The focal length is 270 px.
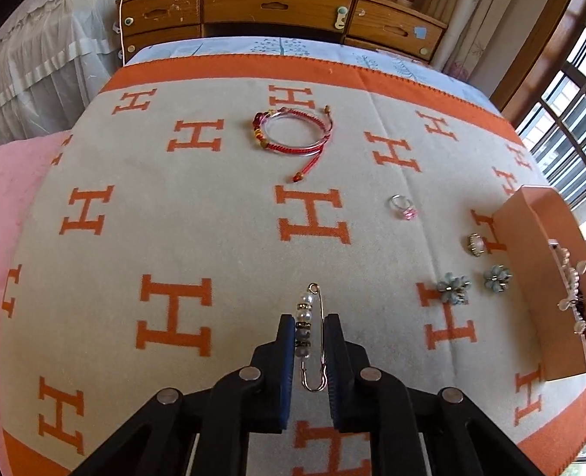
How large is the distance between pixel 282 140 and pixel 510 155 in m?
0.334

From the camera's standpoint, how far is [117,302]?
0.132 meters

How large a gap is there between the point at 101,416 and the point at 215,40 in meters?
0.481

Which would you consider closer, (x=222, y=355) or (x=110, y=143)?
(x=222, y=355)

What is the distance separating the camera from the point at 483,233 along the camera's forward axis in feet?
0.633

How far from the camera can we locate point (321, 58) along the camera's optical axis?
31.5 cm

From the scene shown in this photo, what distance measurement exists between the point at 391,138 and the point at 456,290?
15.6cm

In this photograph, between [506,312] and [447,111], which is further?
[447,111]

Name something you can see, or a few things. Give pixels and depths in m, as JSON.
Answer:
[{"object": "flower earrings", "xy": [453, 287], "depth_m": 0.152}, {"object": "beaded pin", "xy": [306, 339], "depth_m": 0.124}, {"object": "blanket", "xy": [220, 223], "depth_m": 0.166}, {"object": "pink box", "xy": [523, 240], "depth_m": 0.167}]

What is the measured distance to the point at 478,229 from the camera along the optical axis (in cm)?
19.4

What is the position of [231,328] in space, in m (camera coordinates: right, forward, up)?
(-0.034, 0.135, -0.048)

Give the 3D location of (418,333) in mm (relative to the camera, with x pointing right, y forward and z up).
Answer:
(77, 144, -58)

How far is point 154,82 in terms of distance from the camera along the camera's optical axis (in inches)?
9.81

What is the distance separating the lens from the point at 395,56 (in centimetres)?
63.1

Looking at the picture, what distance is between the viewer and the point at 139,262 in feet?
0.480

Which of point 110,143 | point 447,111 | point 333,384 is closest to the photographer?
point 333,384

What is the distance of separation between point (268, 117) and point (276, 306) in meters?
0.162

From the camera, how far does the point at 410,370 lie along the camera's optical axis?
0.435 feet
